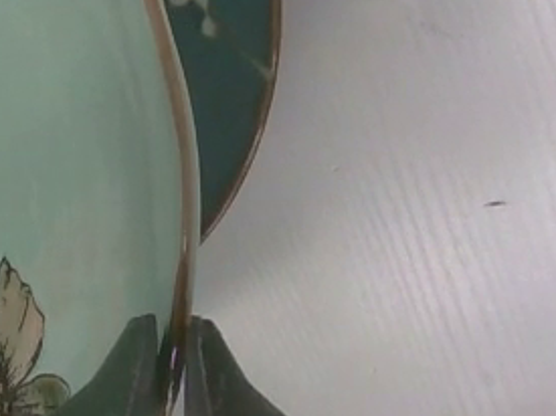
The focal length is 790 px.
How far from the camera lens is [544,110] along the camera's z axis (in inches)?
9.00

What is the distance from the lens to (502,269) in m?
0.246

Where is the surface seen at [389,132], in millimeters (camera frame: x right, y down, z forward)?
(32, -22, 239)

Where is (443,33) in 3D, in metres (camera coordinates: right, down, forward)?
(0.045, -0.048, 0.227)

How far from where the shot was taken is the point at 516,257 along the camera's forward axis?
9.60 inches

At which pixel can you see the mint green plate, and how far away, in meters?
[1, 51], 0.190 meters

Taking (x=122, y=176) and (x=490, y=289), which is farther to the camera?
(x=490, y=289)

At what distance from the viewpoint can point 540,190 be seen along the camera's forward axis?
0.236 m

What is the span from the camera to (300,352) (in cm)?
27.1

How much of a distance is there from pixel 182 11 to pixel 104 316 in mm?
89

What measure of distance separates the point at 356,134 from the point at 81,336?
0.333 ft

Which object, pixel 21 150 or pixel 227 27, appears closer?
pixel 21 150

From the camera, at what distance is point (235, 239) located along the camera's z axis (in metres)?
0.261

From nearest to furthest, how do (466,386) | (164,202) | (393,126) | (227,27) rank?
(164,202), (227,27), (393,126), (466,386)

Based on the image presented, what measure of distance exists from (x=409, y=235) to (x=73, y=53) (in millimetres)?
119

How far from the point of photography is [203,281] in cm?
26.9

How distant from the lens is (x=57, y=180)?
192mm
